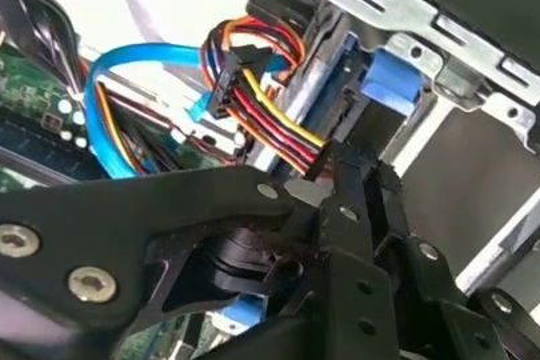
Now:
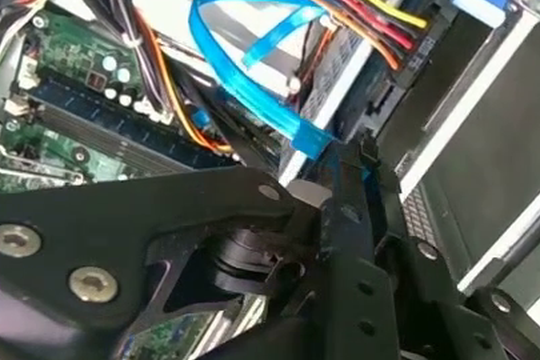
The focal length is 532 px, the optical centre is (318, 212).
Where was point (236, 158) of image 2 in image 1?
hidden
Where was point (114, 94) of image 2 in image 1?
[69, 135]
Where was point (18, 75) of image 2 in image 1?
out of view
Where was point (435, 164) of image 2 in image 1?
hidden
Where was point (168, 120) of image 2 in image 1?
hidden
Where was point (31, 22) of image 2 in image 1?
out of view
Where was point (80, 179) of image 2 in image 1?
hidden
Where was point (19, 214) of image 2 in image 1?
on the gripper
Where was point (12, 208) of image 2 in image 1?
on the gripper
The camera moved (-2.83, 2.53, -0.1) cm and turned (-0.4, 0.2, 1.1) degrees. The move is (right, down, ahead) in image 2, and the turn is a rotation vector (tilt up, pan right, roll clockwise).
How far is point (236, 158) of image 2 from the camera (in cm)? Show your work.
Match in image 1: hidden, so can't triangulate
Depth ≈ 33.3 cm
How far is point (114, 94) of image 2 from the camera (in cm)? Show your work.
Match in image 1: (69, 135)
Lens distortion: small
Corrected for the turn = (69, 135) rotated by (0.4, -0.2, -1.1) degrees = (65, 136)
Parallax in x = 65 - 114 = -49 px
Pixels from centre = 65 - 318 = -253 px
Depth = (focal length · move right - pixels from centre · move ahead) / parallax = (532 · (-2.83) - (-253) · (-0.1)) / (-49) = (-1505.56 - 25.3) / (-49) = -1530.86 / (-49) = 31.2 cm
